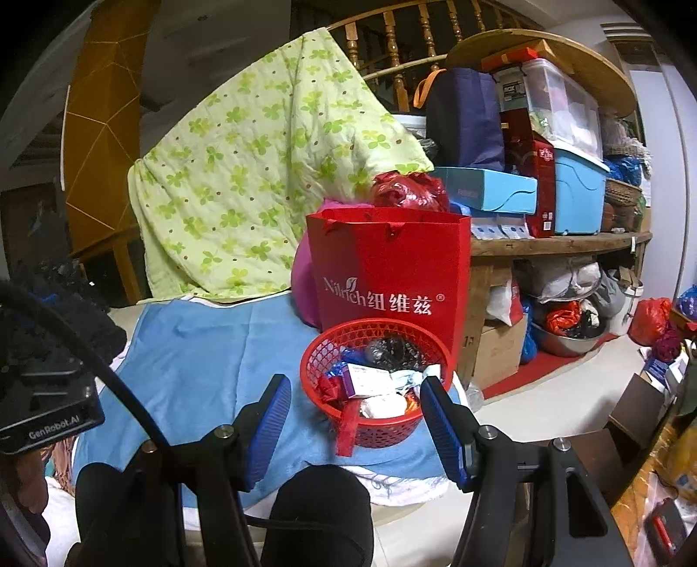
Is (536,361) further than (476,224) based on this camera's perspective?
Yes

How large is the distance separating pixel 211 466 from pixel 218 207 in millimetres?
1339

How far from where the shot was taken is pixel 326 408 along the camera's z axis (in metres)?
0.334

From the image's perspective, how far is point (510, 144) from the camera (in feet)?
2.047

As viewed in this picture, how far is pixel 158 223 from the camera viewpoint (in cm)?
101.5

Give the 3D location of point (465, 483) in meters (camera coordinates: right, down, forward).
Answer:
(0.034, 0.053, 0.062)

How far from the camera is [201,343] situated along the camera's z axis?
75.4 centimetres

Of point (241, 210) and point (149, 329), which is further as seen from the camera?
point (241, 210)

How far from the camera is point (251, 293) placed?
109.5 centimetres

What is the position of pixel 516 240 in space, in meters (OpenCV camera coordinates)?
(0.460, -0.189, 0.637)

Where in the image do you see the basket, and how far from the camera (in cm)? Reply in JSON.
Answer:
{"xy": [338, 342], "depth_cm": 50.2}

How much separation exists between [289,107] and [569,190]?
126.7 cm

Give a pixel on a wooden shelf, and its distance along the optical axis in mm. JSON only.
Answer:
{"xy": [562, 242], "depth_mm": 681}

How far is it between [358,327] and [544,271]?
92.9 cm

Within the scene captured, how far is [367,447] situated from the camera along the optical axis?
404 millimetres

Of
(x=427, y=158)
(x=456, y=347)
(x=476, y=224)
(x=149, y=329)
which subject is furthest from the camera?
(x=149, y=329)

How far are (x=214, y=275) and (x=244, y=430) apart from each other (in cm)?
118.1

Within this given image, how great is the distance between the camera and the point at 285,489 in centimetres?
33.8

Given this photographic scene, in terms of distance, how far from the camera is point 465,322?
0.745 meters

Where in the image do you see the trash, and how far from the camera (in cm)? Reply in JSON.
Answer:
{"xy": [375, 384], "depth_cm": 37.9}
